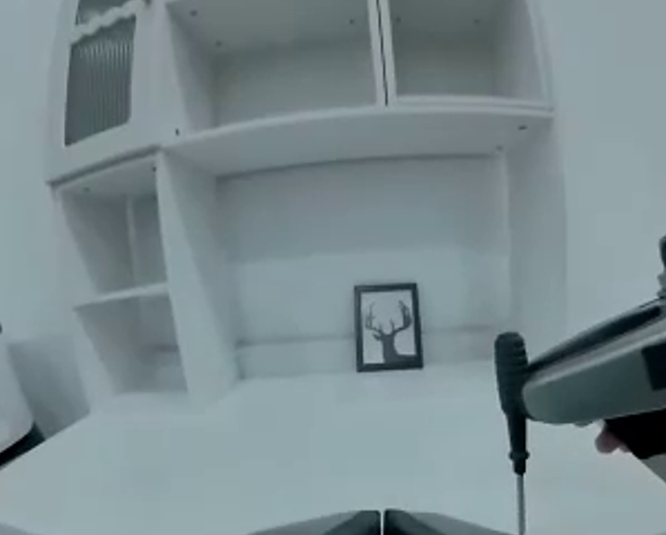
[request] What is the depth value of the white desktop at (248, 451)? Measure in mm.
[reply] 470 millimetres, roughly.
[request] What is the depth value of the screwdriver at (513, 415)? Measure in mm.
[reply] 136 millimetres, roughly.
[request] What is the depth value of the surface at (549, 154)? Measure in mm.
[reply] 559 millimetres, roughly.
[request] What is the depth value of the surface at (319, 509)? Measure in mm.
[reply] 319 millimetres, roughly.
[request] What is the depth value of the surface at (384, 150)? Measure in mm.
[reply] 776 millimetres, roughly.
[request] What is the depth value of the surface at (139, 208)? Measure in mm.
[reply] 900 millimetres, roughly.
